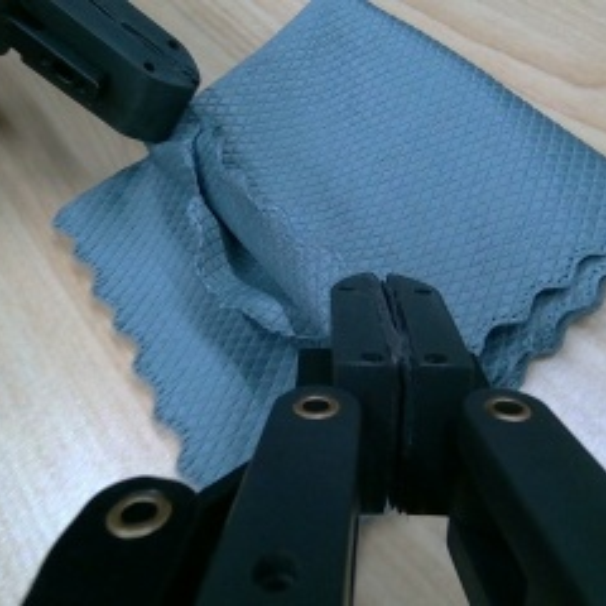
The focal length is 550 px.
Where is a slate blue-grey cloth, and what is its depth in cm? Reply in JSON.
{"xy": [357, 160], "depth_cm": 14.8}
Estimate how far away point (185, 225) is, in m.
0.14
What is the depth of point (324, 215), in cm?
13.8
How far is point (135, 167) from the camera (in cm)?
16.3
